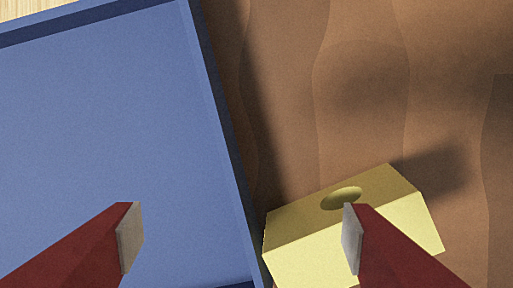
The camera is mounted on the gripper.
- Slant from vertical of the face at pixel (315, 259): 90 degrees
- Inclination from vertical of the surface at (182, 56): 90 degrees
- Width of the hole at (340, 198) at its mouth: 2.3 centimeters
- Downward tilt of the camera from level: 77 degrees
